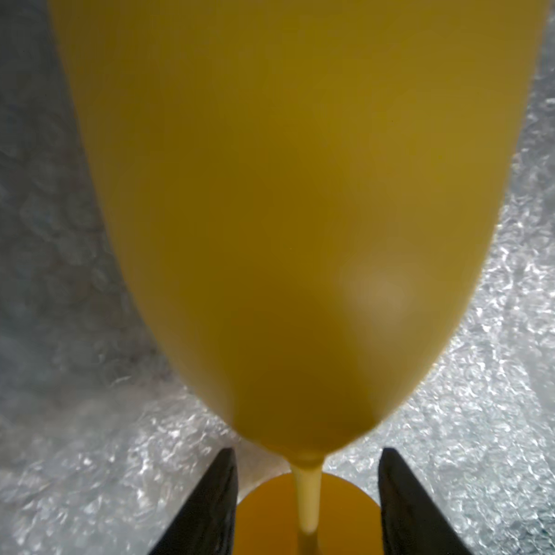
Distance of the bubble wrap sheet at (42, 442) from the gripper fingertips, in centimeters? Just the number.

8.3

